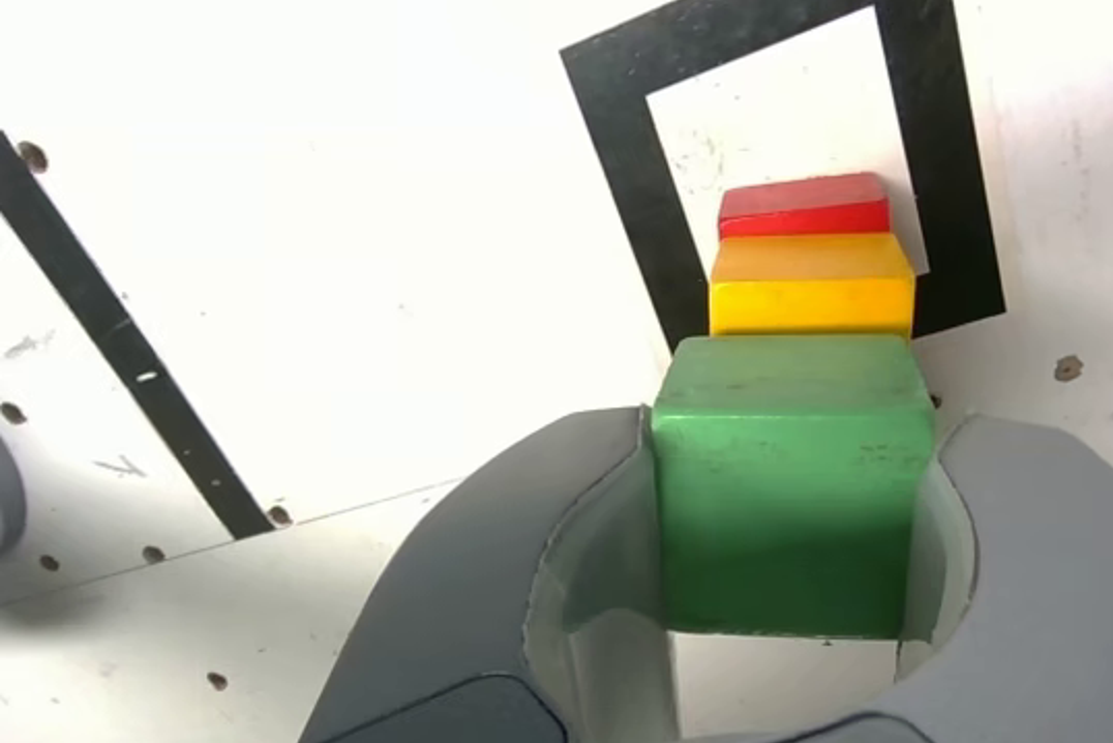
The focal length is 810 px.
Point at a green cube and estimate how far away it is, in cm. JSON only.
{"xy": [789, 479], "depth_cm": 11.0}
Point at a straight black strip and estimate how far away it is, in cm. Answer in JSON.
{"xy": [102, 334], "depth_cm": 27.5}
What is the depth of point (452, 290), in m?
0.251
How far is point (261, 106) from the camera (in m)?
0.231
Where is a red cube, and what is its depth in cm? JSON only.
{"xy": [807, 201], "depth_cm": 19.4}
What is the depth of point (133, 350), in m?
0.277
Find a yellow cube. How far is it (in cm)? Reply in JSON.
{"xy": [811, 286], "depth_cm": 15.4}
